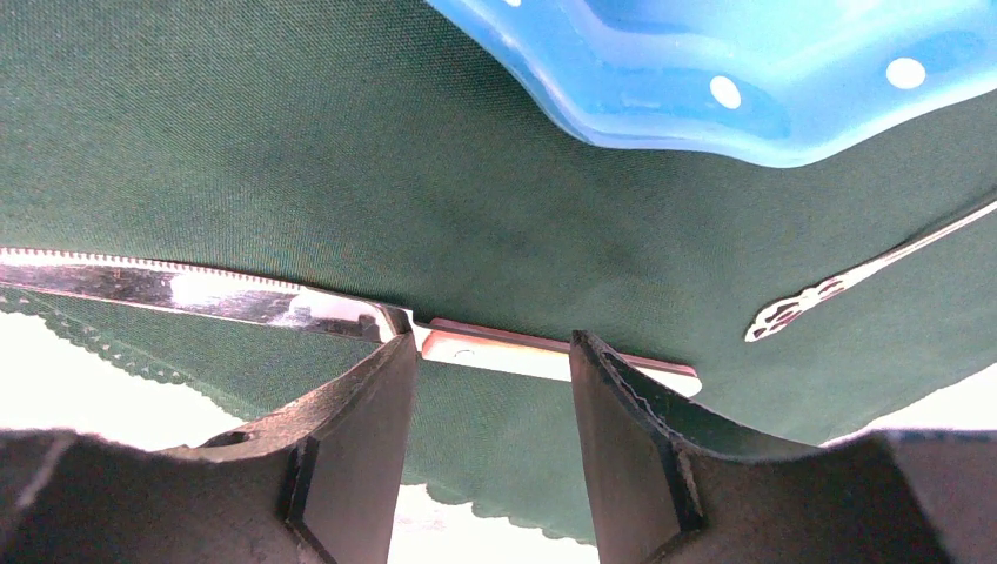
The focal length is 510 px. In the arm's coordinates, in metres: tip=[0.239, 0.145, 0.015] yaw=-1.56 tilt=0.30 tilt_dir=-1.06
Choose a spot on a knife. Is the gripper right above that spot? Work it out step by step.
Knife: pixel (529, 355)
Where the gripper would land: (483, 320)
Error right in the picture ≈ 0.014 m
Error up in the picture ≈ -0.017 m
Picture right, in the arm's axes = (cos(yaw), sin(yaw)) = (cos(-1.56), sin(-1.56)) = (0.011, -1.000)
Picture up, in the arm's axes = (-sin(yaw), cos(yaw)) = (1.000, 0.011)
Move = error right * picture right + error up * picture up = 0.014 * (0.011, -1.000) + (-0.017) * (1.000, 0.011) = (-0.017, -0.014) m
Goal = tip + move = (0.239, 0.145) + (-0.017, -0.014) = (0.222, 0.131) m
Length of the move = sqrt((-0.017)^2 + (-0.014)^2) = 0.022 m
Lined up (within 0.02 m)? 0.022 >= 0.02, so no
